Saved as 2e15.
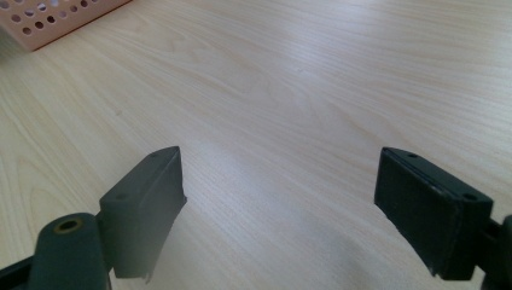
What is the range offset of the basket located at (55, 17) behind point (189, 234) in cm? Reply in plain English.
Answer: By about 17.5 cm.
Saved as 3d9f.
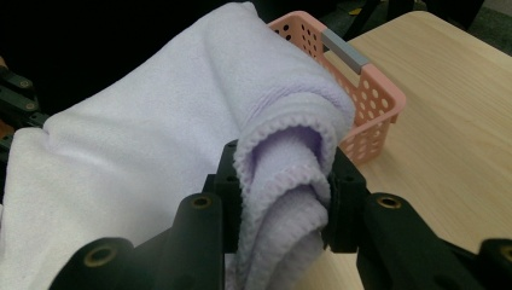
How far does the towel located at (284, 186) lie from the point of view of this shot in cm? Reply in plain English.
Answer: Roughly 7.5 cm from the viewpoint.
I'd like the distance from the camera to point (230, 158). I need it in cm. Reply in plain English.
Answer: I'd say 9.3 cm.
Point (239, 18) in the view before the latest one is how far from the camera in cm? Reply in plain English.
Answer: Depth: 30.0 cm.
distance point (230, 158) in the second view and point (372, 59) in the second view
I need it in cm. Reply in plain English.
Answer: They're about 35.3 cm apart.
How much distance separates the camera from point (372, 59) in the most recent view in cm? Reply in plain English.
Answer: 37.1 cm.
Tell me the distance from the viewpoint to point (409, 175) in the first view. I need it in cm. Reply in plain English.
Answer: Depth: 8.0 cm.
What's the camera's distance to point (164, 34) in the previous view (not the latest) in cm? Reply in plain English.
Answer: 30.4 cm from the camera.
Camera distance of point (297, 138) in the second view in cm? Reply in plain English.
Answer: About 8.6 cm.
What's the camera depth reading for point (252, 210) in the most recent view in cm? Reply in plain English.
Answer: Close to 7.7 cm.
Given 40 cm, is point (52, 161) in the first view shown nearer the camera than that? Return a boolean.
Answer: True
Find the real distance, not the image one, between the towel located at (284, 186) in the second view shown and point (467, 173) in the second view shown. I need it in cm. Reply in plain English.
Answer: Estimated: 26.8 cm.
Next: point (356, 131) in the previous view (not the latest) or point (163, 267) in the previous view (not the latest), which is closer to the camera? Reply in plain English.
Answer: I'd say point (163, 267) in the previous view (not the latest).
